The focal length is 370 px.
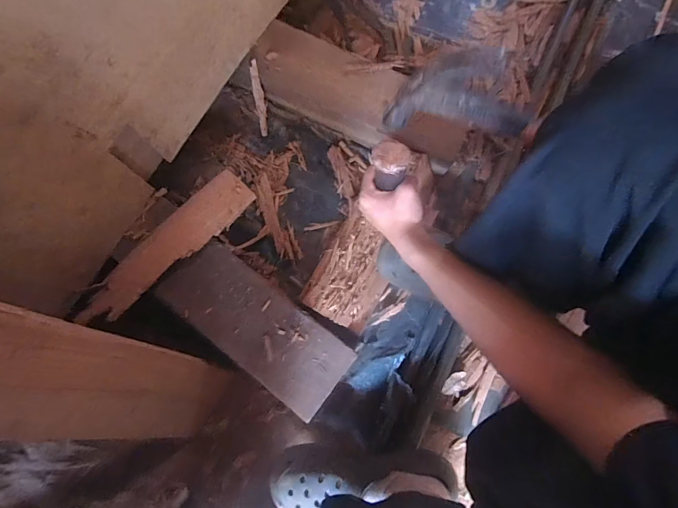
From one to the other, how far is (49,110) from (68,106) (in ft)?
0.070

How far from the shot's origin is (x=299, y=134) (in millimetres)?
664

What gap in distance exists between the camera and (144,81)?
0.469m

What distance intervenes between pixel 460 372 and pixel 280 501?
0.320 metres

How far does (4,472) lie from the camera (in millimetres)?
496

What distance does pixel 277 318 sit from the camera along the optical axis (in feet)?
1.746

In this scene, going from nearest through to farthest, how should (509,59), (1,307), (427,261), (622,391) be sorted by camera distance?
(622,391) → (1,307) → (427,261) → (509,59)

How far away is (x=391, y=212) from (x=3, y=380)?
41.3 cm

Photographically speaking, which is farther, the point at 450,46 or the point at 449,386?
the point at 450,46

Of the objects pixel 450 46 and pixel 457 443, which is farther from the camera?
pixel 450 46

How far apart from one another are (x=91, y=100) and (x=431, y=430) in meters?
0.648

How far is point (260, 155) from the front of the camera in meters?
0.657

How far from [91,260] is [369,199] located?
402mm

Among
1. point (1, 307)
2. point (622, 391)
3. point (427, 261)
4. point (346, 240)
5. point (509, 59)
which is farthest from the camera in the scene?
point (509, 59)

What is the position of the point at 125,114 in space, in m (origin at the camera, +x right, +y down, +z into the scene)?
(-0.270, -0.177, 0.464)

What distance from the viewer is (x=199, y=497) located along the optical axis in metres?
0.555

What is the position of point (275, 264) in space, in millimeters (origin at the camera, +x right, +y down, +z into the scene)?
(-103, 17, 606)

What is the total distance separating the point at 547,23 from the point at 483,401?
71.2cm

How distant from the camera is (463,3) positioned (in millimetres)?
759

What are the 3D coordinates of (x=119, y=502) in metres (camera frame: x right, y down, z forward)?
(-0.321, 0.364, 0.539)

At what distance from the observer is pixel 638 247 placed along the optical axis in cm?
19.6

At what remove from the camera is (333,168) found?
65.8 cm
